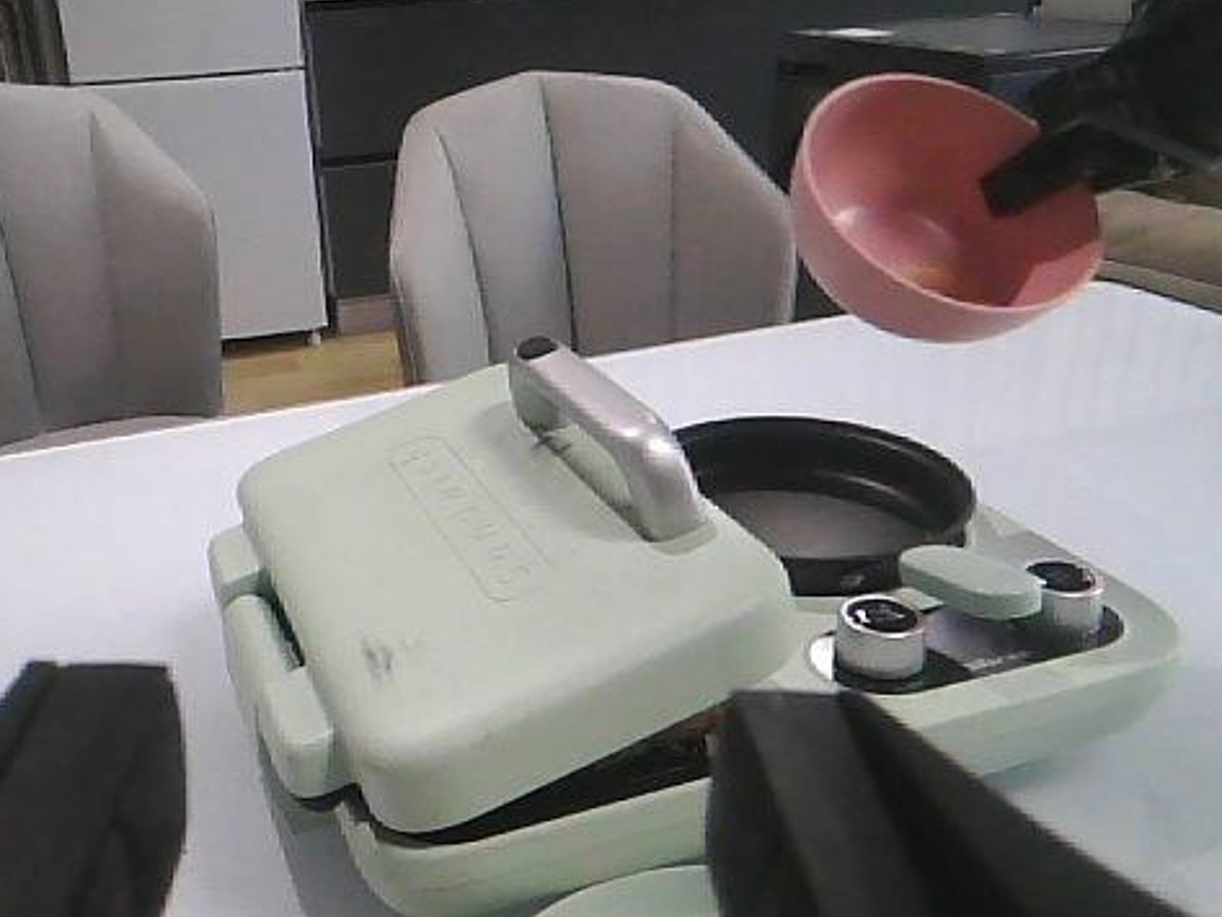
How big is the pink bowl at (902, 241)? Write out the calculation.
True size ≈ 12.9 cm
Opposite edges: (794, 175), (1100, 251)
Apparent size = √((1100 − 794)² + (251 − 175)²) = 315 px
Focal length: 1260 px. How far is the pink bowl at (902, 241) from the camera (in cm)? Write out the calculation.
Distance = focal length × true size ÷ apparent size = 1260 × 12.9 ÷ 315 = 51.6 cm
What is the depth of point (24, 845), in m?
0.084
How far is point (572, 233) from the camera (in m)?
1.503
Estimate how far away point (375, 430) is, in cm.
60.1
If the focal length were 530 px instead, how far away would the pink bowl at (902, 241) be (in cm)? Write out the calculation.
Distance = focal length × true size ÷ apparent size = 530 × 12.9 ÷ 315 = 21.7 cm
